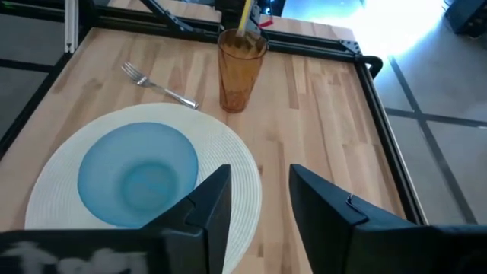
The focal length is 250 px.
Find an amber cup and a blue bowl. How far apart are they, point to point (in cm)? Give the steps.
Amber cup: at (242, 49), depth ≈ 46.2 cm
Blue bowl: at (138, 175), depth ≈ 43.3 cm
Difference in the image plane ≈ 29.3 cm
Depth difference = 46.2 − 43.3 = 2.9 cm
Total distance = √(difference in the image plane² + depth difference²) = √(29.3² + 2.9²) = 29.4 cm
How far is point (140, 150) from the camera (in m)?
0.434
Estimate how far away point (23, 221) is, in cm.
37.1
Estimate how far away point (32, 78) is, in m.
1.551
